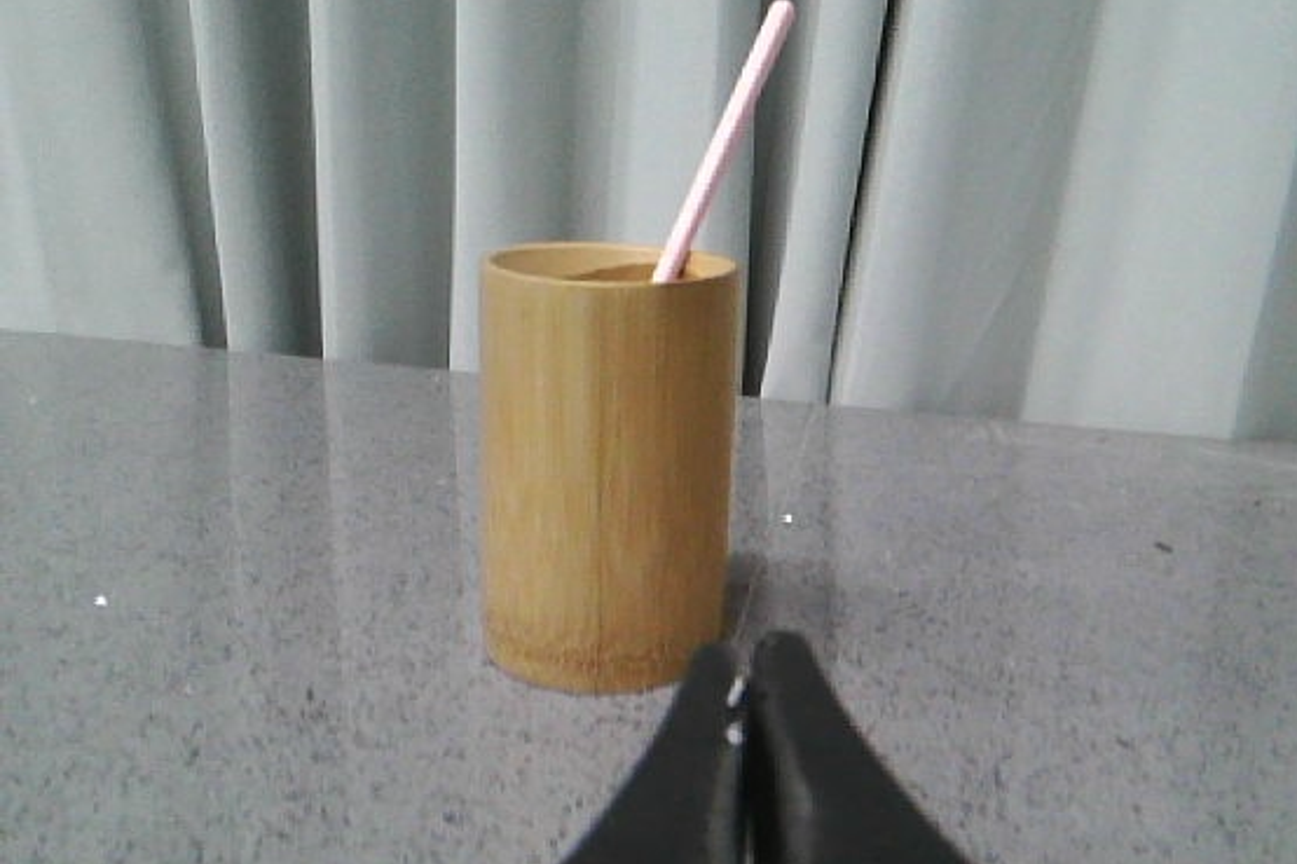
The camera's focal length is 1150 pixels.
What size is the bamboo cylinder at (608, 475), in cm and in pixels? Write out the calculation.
Actual size: about 14.8 cm
Endpoints: (608, 244), (608, 689)
Size in pixels = 689 - 244 = 445 px
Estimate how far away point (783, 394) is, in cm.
70.3
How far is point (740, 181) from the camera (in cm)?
67.8
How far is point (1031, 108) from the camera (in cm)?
66.3
